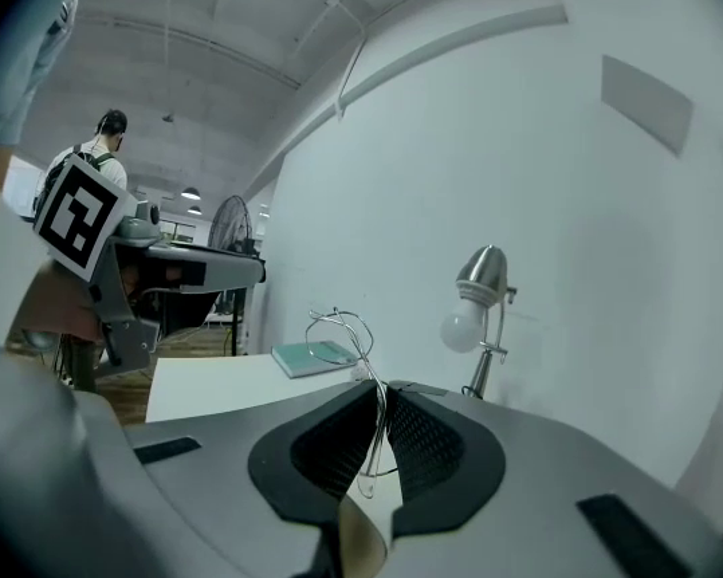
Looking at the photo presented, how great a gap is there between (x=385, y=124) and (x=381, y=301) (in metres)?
0.75

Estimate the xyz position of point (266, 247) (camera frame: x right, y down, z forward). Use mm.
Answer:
(-835, -356, 1689)

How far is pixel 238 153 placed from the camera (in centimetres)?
374.9

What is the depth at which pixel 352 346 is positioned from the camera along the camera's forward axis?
2.349 feet

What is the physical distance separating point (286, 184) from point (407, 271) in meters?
1.50

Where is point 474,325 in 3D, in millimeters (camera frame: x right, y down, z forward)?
(116, 39, 189)

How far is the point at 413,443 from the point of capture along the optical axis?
0.255 feet

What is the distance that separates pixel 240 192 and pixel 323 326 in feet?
13.55

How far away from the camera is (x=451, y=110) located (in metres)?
0.49

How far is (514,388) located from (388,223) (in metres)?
0.58

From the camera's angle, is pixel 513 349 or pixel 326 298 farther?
pixel 326 298

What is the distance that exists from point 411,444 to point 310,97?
235.5 cm

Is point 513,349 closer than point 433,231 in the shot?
Yes

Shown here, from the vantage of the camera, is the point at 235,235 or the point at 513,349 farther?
the point at 235,235

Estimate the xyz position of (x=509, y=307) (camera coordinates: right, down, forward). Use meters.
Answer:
(0.307, 0.042, 0.360)

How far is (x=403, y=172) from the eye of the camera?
24.32 inches

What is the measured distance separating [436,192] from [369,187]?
31.4 centimetres

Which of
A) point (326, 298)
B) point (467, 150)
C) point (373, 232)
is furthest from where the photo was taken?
point (326, 298)

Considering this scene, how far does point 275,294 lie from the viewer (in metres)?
1.36

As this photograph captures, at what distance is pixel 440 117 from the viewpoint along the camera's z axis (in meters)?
0.52

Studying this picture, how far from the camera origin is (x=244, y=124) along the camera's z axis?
9.324 feet

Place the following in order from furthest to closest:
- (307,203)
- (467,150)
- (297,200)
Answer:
(297,200) → (307,203) → (467,150)

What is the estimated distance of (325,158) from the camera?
107.6 cm
